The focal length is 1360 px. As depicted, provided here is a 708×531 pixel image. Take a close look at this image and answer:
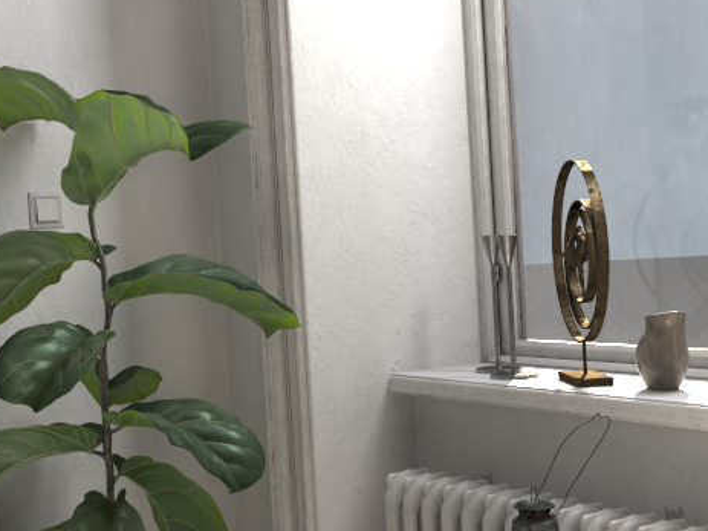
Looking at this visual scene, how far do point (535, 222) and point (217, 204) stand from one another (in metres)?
0.73

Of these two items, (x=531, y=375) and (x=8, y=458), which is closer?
(x=8, y=458)

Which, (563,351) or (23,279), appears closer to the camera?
(23,279)

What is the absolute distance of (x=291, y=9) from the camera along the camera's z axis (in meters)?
2.86

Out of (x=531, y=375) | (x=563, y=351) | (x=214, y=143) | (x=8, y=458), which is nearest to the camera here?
(x=214, y=143)

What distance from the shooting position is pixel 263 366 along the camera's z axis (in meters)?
2.94

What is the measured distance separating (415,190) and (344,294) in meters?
0.29

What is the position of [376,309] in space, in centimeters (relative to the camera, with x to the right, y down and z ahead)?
(5, 10, 297)

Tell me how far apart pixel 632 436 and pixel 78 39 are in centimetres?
146

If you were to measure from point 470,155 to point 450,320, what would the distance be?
0.38 metres

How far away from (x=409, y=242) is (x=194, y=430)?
0.73 metres

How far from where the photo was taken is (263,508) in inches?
121

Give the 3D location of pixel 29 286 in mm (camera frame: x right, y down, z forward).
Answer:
(-683, 45, 2811)

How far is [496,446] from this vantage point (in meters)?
2.81

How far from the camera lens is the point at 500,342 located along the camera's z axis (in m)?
3.11

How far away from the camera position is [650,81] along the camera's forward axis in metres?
2.72

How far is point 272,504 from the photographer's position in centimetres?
295

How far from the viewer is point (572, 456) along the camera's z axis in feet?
8.59

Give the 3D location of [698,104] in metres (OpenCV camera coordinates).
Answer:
(0.64, -0.30, 2.63)

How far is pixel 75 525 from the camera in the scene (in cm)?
246

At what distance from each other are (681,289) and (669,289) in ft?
0.10

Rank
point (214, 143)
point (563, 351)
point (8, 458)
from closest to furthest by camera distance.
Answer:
point (214, 143) < point (8, 458) < point (563, 351)
